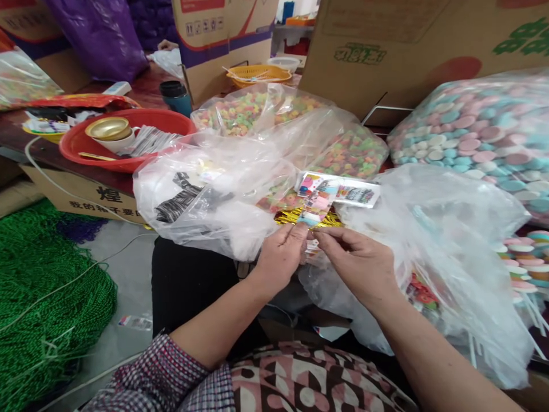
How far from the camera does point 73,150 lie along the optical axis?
13.45 inches

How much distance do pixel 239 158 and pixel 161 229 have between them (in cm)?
23.2

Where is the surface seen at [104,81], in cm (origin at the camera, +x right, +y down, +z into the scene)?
(-78.0, -75.5, 72.3)

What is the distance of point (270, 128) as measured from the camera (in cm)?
47.1

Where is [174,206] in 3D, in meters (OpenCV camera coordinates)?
(-0.177, 0.002, 0.293)

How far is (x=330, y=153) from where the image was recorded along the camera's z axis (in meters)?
0.474

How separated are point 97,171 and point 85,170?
0.036m

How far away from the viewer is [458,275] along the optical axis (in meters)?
0.274

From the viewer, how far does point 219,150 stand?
0.366 m

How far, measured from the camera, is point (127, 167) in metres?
0.346

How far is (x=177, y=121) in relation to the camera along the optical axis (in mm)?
443

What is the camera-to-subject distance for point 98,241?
88.2cm

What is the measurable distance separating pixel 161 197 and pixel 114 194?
1.566ft

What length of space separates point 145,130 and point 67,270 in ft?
3.239

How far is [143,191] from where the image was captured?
29.2 centimetres

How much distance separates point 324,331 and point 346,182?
82.7 centimetres

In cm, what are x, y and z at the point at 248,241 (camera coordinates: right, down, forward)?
(-4.4, 7.8, 29.5)

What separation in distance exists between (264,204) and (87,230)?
1.177 m
